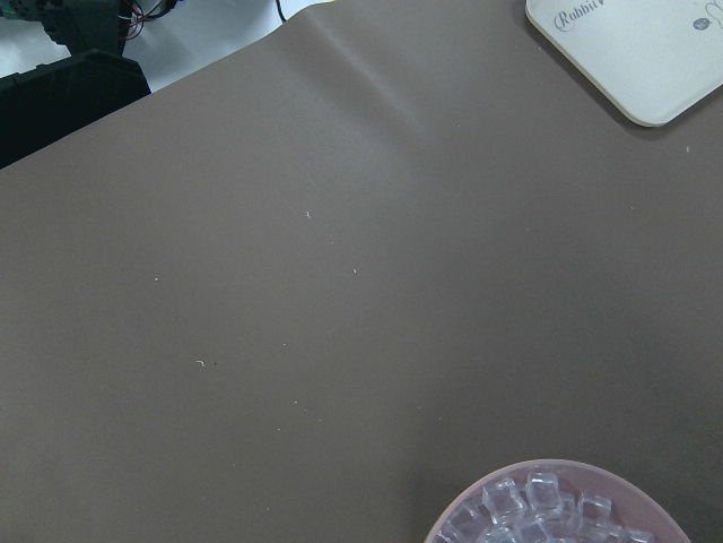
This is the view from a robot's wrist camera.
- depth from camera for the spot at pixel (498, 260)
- Roughly 49.9 cm.
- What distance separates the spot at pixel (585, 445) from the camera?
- Roughly 44.2 cm.
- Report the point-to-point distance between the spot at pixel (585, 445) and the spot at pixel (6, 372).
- Roughly 47.7 cm.
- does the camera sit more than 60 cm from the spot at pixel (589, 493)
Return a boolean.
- False
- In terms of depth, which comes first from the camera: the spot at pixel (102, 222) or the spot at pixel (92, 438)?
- The spot at pixel (92, 438).
